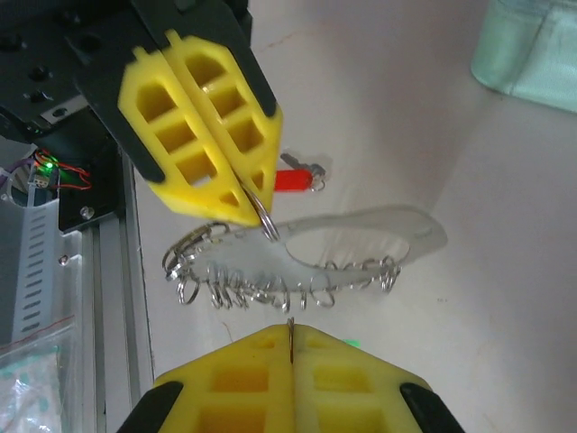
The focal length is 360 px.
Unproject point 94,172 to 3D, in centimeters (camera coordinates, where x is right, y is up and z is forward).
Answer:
(-20.5, 4.7, 37.5)

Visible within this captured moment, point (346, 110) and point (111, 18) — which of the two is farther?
point (346, 110)

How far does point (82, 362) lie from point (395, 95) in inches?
14.79

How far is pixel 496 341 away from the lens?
238 millimetres

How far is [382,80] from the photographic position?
36.8 centimetres

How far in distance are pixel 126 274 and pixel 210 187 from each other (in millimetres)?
253

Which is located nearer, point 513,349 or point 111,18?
point 111,18

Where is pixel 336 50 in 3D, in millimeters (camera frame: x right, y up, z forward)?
(57, 190, 404)

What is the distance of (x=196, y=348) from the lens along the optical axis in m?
0.279

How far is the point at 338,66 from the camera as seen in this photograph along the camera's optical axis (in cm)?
39.2

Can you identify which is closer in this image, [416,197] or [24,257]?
[416,197]

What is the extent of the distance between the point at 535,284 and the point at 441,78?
0.708 feet

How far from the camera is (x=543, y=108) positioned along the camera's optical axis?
0.313 m

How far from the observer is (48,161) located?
37.8 centimetres

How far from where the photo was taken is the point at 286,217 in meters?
0.316

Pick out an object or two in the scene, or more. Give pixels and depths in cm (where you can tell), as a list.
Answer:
- red key (293, 179): 32.7 cm
- keyring (397, 224)

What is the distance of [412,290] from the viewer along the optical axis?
26.5 cm

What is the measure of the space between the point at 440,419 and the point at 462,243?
0.808ft
